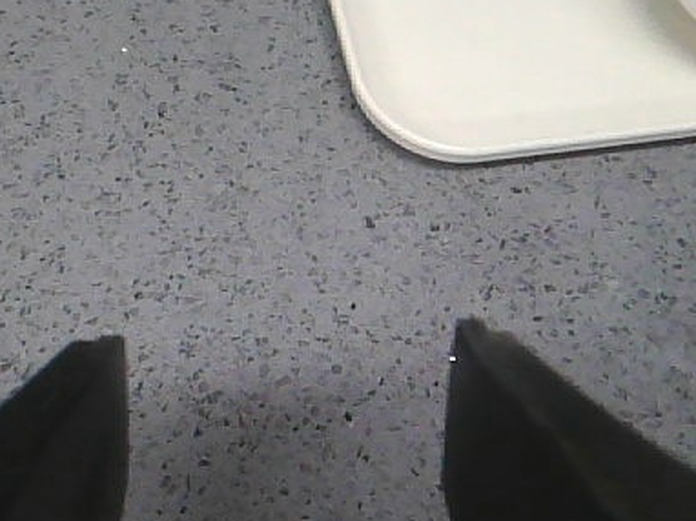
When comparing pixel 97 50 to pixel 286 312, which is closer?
pixel 286 312

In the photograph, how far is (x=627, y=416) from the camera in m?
0.260

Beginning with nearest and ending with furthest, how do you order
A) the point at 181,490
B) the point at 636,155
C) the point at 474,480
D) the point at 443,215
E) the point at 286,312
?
the point at 474,480 < the point at 181,490 < the point at 286,312 < the point at 443,215 < the point at 636,155

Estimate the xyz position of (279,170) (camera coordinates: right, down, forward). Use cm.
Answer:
(-2.1, -2.8, 27.6)

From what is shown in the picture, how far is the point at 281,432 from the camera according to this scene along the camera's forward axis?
0.243 meters

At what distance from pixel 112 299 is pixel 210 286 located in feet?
0.091

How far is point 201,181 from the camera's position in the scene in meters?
0.270

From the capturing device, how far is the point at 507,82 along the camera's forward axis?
11.89 inches

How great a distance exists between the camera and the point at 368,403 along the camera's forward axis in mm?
250

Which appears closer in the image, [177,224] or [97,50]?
[177,224]

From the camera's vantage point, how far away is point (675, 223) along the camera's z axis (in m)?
0.290

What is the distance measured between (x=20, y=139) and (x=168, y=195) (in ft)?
0.161

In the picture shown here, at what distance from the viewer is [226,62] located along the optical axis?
0.289m

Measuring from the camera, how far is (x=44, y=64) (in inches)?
10.96

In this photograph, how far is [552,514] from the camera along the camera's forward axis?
9.0cm

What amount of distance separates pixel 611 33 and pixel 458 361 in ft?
0.759

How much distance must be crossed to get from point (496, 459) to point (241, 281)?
16.1cm

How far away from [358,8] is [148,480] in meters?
0.170

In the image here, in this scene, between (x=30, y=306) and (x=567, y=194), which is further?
(x=567, y=194)

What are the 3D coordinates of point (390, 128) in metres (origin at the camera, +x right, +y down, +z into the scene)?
(0.013, -0.041, 0.275)

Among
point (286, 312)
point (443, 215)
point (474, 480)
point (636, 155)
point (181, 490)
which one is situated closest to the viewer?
point (474, 480)

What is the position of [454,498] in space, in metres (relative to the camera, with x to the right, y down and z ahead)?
(0.014, 0.031, 0.121)

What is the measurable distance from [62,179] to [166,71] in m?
0.050
